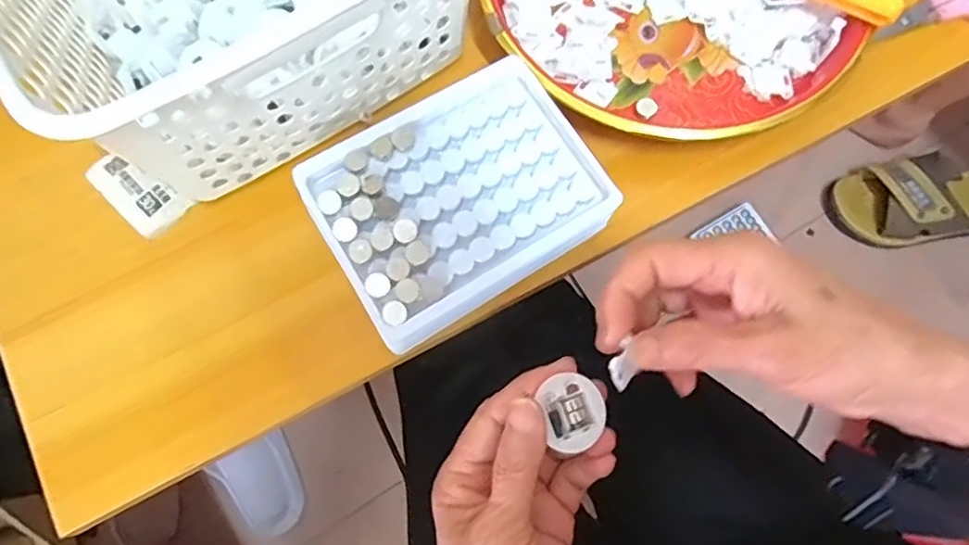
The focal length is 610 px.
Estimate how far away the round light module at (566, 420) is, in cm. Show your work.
Edges: (570, 371), (570, 457)
Actual size ~ 3.7 cm
Size in pixels = 457 - 371 = 86 px
Depth = focal length * actual size / size in pixels = 610 * 3.7 / 86 = 26.2 cm
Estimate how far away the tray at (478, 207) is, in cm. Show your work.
Edges: (343, 272), (577, 131)
Actual size ~ 13.7 cm
Size in pixels = sqrt((577 - 343)**2 + (272 - 131)**2) = 273 px
Depth = focal length * actual size / size in pixels = 610 * 13.7 / 273 = 30.6 cm
